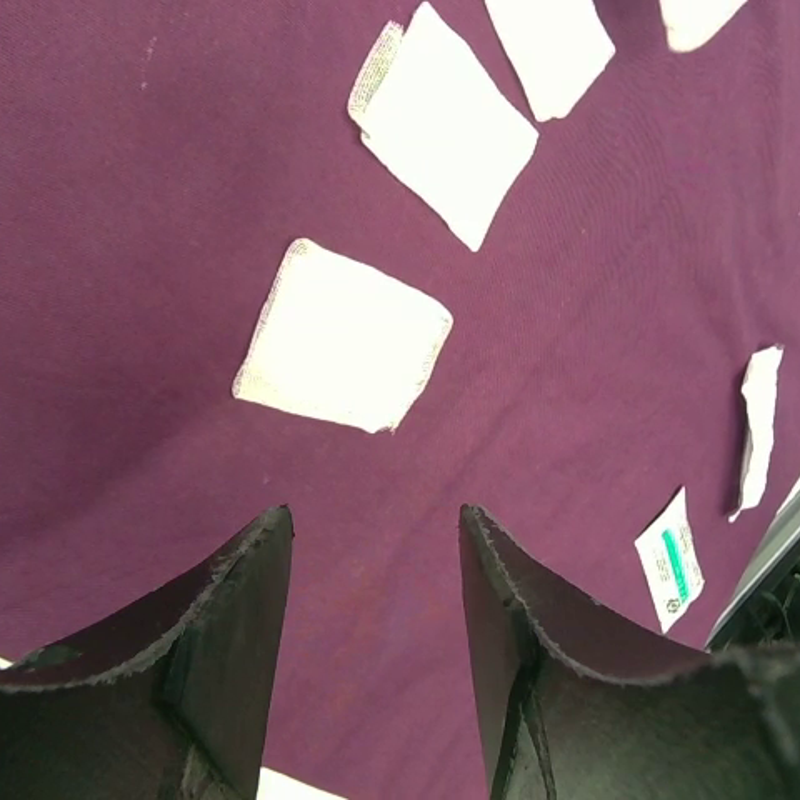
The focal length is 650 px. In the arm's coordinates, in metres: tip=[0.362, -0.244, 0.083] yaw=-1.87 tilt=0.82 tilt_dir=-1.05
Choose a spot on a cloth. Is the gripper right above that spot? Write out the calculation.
Cloth: at (99, 170)
Where the gripper would land: (254, 436)
Gap right in the picture: about -0.036 m
Gap up in the picture: about 0.076 m
Picture right, in the arm's axes = (cos(yaw), sin(yaw)) = (cos(-1.87), sin(-1.87)) = (-0.295, -0.956)
Picture up, in the arm's axes = (-sin(yaw), cos(yaw)) = (0.956, -0.295)
Move = gap right * picture right + gap up * picture up = -0.036 * (-0.295, -0.956) + 0.076 * (0.956, -0.295) = (0.083, 0.012) m
Target = tip + move = (0.362, -0.244) + (0.083, 0.012) = (0.445, -0.232) m
Distance to move = sqrt(0.083^2 + 0.012^2) = 0.084 m
Lined up (within 0.02 m)? 0.084 >= 0.02, so no
